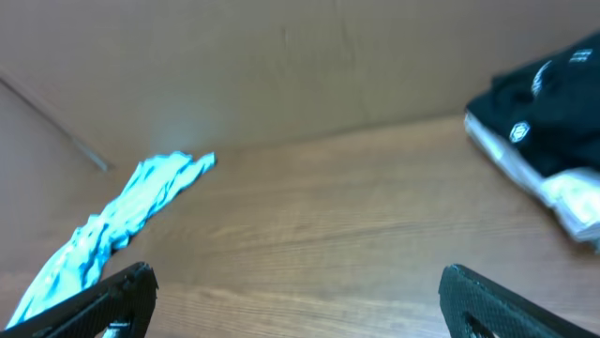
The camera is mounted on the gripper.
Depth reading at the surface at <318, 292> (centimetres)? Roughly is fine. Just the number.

42

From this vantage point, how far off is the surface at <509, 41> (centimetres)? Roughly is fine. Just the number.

49

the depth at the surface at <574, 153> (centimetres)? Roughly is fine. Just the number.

33

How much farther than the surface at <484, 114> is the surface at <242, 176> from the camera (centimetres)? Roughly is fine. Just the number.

24

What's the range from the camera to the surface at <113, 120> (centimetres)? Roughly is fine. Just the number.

81

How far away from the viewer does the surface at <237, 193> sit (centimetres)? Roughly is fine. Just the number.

65

